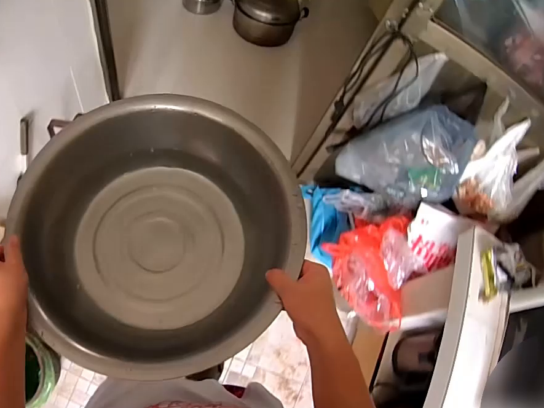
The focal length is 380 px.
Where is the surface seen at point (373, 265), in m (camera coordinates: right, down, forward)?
(0.356, 0.200, 1.270)

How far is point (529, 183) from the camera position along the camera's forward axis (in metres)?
0.98

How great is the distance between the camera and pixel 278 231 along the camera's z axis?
53.4 centimetres

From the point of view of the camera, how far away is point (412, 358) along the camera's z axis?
102.4cm

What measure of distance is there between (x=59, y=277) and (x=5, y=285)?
5.22 inches

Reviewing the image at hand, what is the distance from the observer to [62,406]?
106.8 centimetres

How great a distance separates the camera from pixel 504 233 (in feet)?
3.97

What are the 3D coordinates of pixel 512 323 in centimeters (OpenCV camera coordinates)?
(65.5, 27.3, 81.8)

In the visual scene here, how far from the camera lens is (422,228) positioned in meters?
1.15

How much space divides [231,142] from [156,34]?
1584 mm

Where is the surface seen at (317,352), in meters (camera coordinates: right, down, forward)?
(0.059, 0.171, 0.422)

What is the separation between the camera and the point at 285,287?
17.77 inches

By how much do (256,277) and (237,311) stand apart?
6.4 cm

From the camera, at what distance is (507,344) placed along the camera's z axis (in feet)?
2.58

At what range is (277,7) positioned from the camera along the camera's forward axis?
177.5cm
